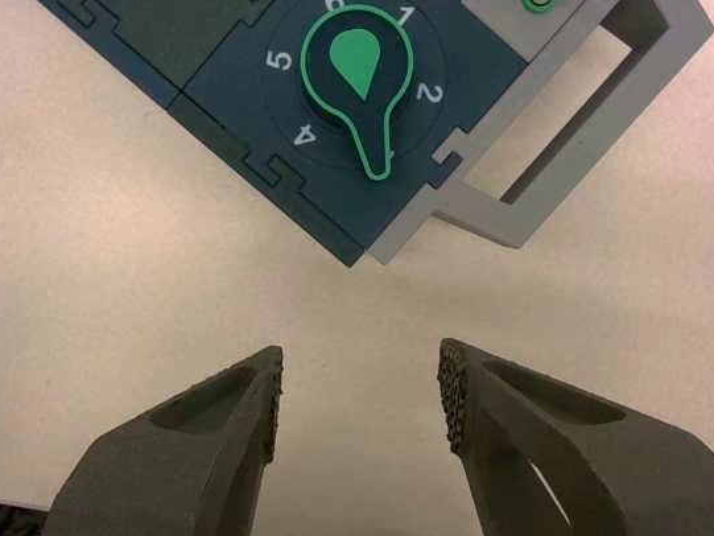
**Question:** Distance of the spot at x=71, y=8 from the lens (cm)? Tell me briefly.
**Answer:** The estimated depth of the spot at x=71, y=8 from the camera is 21.7 cm.

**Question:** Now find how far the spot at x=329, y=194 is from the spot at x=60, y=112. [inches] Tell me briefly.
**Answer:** A string stretched from the spot at x=60, y=112 to the spot at x=329, y=194 would measure 7.2 in.

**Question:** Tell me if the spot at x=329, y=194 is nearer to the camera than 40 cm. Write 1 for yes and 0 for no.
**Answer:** 1

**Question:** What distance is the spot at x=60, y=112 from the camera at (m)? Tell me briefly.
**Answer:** The camera is separated from the spot at x=60, y=112 by 0.305 m.

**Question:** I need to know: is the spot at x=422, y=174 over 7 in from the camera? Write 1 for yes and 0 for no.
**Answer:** 1

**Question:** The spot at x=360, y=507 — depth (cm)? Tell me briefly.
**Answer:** Measured from the camera, the spot at x=360, y=507 is 32.9 cm away.

